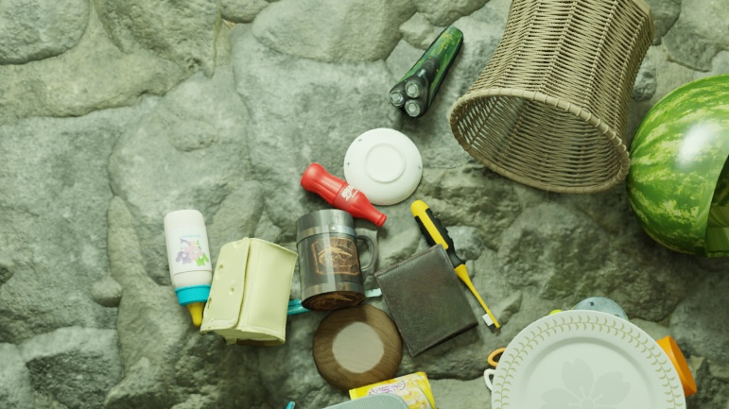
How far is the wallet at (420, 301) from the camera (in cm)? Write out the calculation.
Endpoints: (403, 260), (444, 341)
Real size ≈ 11.6 cm
Apparent size = √((444 - 403)² + (341 - 260)²) = 91 px
Focal length ≈ 870 px
Depth = focal length · real size / apparent size = 870 · 11.6 / 91 = 110.9 cm
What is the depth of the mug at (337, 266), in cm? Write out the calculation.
Endpoints: (334, 208), (334, 310)
Real size ≈ 12.9 cm
Apparent size = 310 - 208 = 102 px
Depth = focal length · real size / apparent size = 870 · 12.9 / 102 = 110.0 cm
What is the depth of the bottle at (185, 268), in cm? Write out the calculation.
Endpoints: (179, 210), (199, 327)
Real size ≈ 14.9 cm
Apparent size = √((199 - 179)² + (327 - 210)²) = 119 px
Depth = focal length · real size / apparent size = 870 · 14.9 / 119 = 108.9 cm
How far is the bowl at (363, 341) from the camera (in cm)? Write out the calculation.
Endpoints: (312, 347), (403, 347)
Real size ≈ 11.5 cm
Apparent size = 403 - 312 = 91 px
Depth = focal length · real size / apparent size = 870 · 11.5 / 91 = 109.9 cm
